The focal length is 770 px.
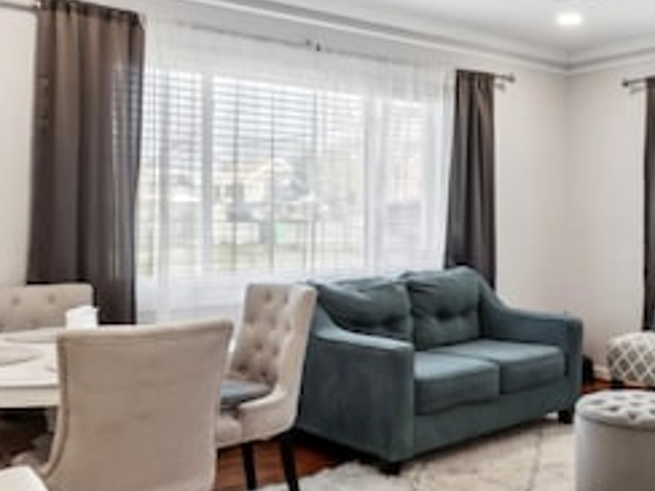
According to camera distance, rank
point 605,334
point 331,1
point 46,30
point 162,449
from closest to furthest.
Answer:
point 162,449 → point 46,30 → point 331,1 → point 605,334

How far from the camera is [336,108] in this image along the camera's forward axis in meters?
4.64

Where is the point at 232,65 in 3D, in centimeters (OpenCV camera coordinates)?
(-49, -98, 423)

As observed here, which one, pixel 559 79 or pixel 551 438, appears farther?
pixel 559 79

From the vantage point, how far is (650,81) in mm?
4976

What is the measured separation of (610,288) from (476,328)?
4.51 ft

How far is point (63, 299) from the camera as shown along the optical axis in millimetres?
3616

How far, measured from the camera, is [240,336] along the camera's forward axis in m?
3.76

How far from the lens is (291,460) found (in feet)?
10.8

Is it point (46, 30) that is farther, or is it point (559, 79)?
point (559, 79)

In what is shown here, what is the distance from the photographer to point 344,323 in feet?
13.5

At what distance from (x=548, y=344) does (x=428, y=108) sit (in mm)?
1740

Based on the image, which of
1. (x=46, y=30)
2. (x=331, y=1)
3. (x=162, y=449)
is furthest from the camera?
(x=331, y=1)

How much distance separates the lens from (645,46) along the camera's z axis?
5063 mm

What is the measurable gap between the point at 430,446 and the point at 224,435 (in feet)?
3.88

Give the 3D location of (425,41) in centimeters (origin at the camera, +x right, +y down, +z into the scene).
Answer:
(67, -136, 498)

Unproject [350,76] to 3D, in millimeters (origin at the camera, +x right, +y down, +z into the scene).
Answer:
(164, -1035, 4648)

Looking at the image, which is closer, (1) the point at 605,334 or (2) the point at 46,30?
(2) the point at 46,30

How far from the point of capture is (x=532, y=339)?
4.44 metres

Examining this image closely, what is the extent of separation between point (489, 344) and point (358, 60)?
1.90 metres

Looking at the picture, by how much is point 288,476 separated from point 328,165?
1960 mm

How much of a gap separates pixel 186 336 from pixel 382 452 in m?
1.64

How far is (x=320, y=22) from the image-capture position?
4.54 m
